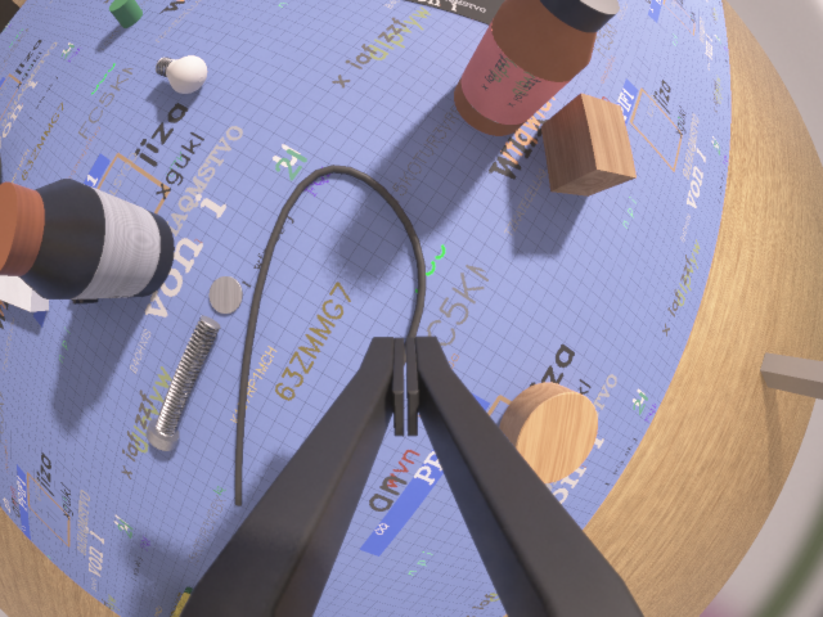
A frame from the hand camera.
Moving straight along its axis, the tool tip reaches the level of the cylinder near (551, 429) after 3.6 centimeters.
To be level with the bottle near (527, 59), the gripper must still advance 4.5 centimeters.
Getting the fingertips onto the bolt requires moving 10.9 centimeters left, 3.6 centimeters down and 3.0 centimeters forward.
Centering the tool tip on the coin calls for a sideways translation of 8.8 centimeters left.
